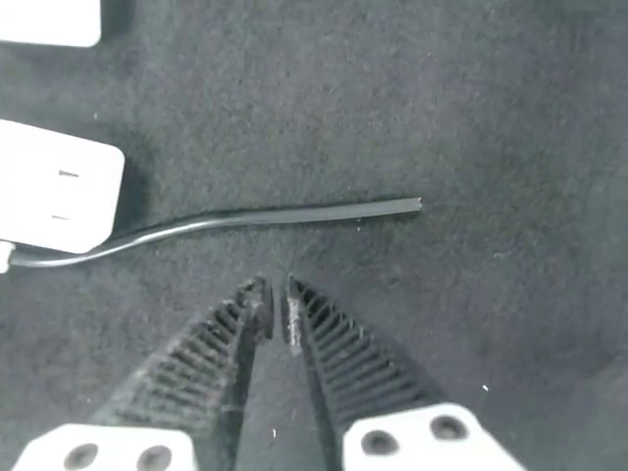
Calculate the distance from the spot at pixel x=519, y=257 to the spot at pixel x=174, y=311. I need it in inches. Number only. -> 4.6
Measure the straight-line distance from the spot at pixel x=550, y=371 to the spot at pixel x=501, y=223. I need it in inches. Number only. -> 2.3
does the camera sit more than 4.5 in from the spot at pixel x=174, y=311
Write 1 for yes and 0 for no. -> 1
